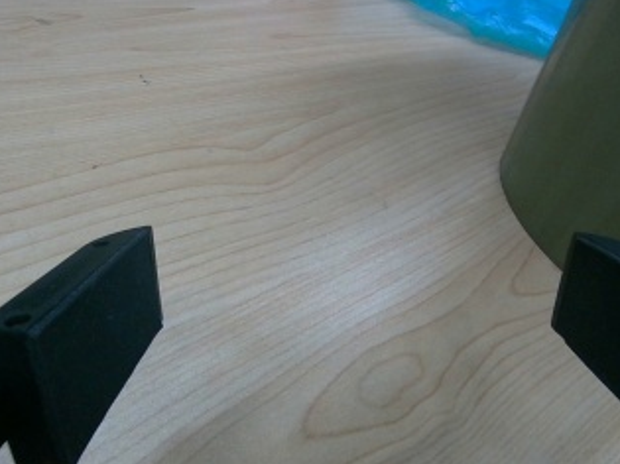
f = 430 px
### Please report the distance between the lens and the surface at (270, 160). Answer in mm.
It's about 197 mm away.

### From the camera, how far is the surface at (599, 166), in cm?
The surface at (599, 166) sits about 15.1 cm away.

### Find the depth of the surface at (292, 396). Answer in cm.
Around 12.4 cm.

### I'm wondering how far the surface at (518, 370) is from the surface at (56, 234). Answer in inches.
Straight line: 6.5 in.

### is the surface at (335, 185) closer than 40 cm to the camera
Yes.

